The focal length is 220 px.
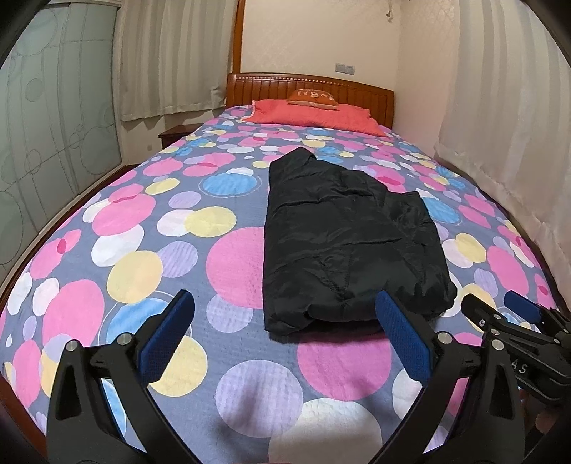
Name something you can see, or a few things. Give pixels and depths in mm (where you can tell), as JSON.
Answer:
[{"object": "red pillow", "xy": [314, 114], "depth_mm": 1297}, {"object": "black padded jacket", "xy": [346, 243], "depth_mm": 238}, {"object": "dotted bedspread", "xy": [143, 221], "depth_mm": 380}, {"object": "nightstand", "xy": [177, 136]}, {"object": "glass wardrobe door", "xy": [54, 125]}, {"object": "wooden headboard", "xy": [311, 84], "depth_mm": 1530}]

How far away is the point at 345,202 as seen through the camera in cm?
30.3

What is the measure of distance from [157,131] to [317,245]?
7.529 feet

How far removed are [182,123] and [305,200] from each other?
203.3cm

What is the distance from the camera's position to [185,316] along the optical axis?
92mm

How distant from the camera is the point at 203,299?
0.268 m

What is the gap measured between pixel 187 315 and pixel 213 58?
6.652ft

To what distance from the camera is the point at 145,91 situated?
1453mm

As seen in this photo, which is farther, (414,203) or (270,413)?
(414,203)

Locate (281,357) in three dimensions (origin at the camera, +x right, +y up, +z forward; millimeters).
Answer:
(-6, -141, 217)

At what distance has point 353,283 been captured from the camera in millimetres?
202

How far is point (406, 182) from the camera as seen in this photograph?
2.110 feet

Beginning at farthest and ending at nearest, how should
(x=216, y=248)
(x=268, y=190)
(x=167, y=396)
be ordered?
1. (x=268, y=190)
2. (x=216, y=248)
3. (x=167, y=396)

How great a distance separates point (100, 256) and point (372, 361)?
457 millimetres

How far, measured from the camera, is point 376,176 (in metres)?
0.642

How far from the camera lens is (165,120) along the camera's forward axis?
171.8 cm

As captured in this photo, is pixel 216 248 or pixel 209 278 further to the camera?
pixel 216 248

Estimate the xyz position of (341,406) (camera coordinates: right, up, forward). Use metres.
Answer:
(0.057, -0.180, 0.167)
